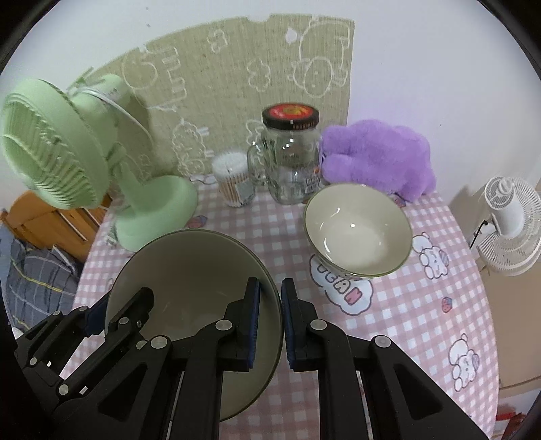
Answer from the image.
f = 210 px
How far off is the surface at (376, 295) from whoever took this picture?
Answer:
About 22.5 cm from the camera.
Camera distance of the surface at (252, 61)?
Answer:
Close to 23.2 cm.
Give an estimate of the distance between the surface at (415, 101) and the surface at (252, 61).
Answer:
Best guess: 29.7 cm.
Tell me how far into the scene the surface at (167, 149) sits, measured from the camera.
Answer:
Estimated at 34.5 cm.
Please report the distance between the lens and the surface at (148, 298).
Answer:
Looks like 13.4 cm.
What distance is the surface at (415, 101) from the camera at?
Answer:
Estimated at 25.8 cm.
